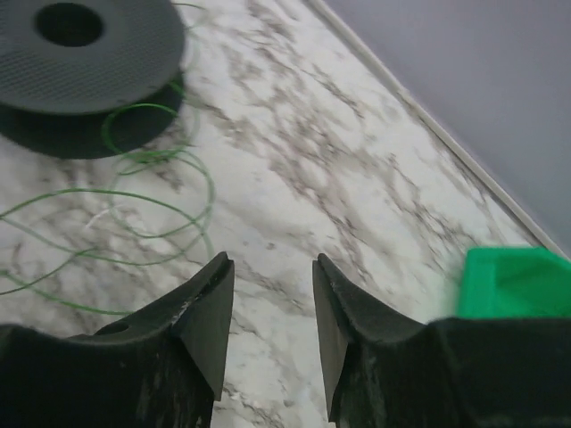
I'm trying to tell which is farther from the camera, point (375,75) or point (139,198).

Point (375,75).

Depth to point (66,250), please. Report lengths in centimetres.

About 29.1 cm.

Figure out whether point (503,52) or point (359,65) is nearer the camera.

Point (503,52).

